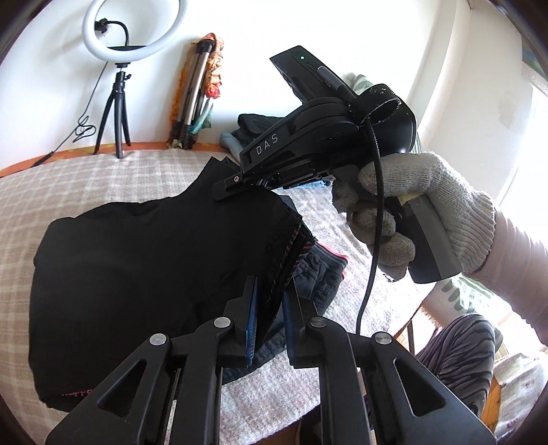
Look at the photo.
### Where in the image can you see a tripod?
column 120, row 102

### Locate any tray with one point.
Tray not found.

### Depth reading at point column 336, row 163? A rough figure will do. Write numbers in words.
One hundred thirty-seven millimetres.

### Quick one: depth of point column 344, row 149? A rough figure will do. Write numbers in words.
One hundred twenty-eight millimetres.

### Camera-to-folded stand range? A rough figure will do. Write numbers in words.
Four hundred twenty millimetres.

